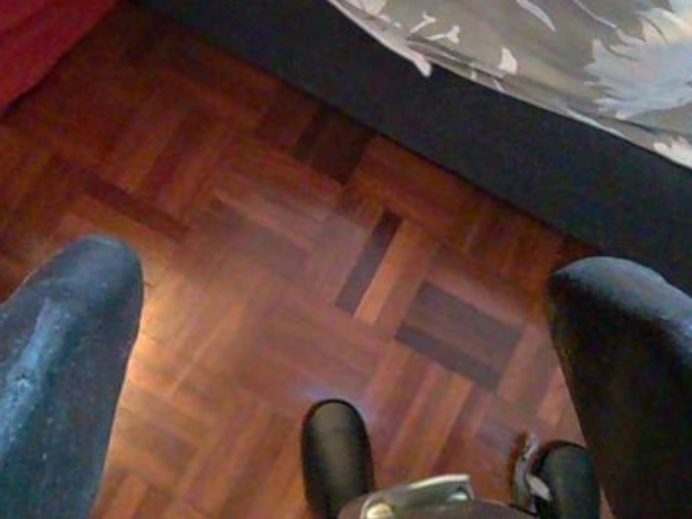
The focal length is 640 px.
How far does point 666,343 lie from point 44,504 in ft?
0.234

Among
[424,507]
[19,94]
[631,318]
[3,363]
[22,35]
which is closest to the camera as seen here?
[3,363]

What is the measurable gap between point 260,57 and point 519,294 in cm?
39.0

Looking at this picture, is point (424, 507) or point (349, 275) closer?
point (424, 507)

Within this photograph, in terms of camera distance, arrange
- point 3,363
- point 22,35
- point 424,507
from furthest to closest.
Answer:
point 22,35 → point 424,507 → point 3,363

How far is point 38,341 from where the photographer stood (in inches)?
2.53

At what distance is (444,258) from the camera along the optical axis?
2.339 ft

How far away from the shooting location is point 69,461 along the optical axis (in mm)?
68

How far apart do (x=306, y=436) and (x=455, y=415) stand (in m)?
0.162

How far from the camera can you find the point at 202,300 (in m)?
0.664

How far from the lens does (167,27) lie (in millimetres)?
712

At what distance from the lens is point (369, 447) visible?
25.43 inches

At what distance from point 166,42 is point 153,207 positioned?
7.80 inches

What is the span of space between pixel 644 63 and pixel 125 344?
1.372ft

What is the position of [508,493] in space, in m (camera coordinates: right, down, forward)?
(0.169, 0.245, 0.674)

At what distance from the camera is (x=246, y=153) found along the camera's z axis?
701mm

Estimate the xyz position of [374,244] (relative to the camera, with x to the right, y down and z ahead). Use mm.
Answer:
(30, -17, 704)

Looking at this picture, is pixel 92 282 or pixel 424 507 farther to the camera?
pixel 424 507

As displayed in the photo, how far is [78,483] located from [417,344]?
0.631 metres

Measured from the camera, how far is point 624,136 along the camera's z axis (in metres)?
0.498

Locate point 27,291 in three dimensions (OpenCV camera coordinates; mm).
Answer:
(-38, 4, 73)

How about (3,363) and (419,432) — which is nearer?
(3,363)

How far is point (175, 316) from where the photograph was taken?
25.83 inches
